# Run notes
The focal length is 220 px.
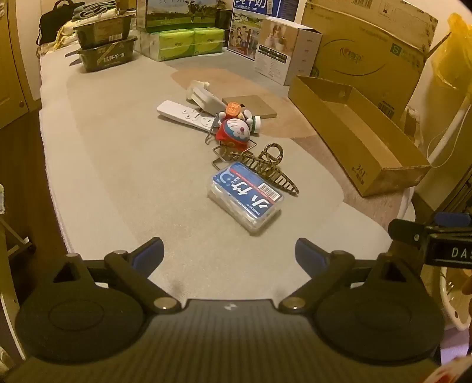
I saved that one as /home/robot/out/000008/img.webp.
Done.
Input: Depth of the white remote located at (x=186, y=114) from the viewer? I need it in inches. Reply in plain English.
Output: Approximately 14.7 in.
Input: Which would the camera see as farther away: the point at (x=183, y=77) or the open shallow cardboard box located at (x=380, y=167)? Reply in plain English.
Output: The more distant is the point at (x=183, y=77).
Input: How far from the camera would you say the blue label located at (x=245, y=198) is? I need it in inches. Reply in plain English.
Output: 9.9 in or so.
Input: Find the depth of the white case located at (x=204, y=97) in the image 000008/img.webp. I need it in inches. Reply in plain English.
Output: That's 14.1 in.
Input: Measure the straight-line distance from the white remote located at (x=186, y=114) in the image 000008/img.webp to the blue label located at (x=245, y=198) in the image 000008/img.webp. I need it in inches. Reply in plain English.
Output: I'd say 8.2 in.
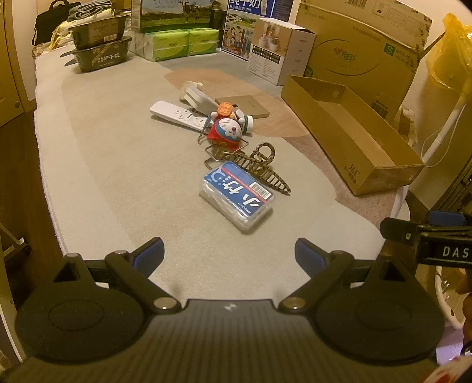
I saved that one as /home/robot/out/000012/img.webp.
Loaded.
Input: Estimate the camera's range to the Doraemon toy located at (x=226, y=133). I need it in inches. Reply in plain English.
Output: 11.7 in, roughly.
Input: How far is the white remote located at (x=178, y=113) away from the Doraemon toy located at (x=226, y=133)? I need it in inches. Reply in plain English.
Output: Approximately 5.1 in.
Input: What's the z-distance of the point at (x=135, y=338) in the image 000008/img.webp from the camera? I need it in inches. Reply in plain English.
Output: It's about 1.7 in away.
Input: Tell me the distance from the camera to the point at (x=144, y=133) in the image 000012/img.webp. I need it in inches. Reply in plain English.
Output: Close to 13.9 in.
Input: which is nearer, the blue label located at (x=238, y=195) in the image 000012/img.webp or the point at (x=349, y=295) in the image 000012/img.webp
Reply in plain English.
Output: Looks like the point at (x=349, y=295) in the image 000012/img.webp.
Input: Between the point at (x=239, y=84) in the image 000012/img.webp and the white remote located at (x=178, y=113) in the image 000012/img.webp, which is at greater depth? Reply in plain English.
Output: The point at (x=239, y=84) in the image 000012/img.webp is deeper.
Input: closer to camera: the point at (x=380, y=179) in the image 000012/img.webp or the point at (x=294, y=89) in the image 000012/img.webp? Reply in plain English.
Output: The closer one is the point at (x=380, y=179) in the image 000012/img.webp.
